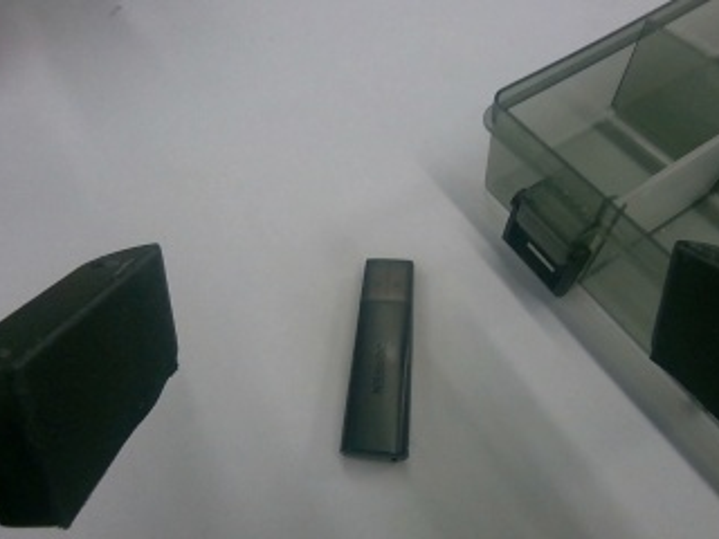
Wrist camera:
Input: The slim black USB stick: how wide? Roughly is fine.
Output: That'd be about 16 mm.
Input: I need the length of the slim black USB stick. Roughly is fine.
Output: Probably 60 mm.
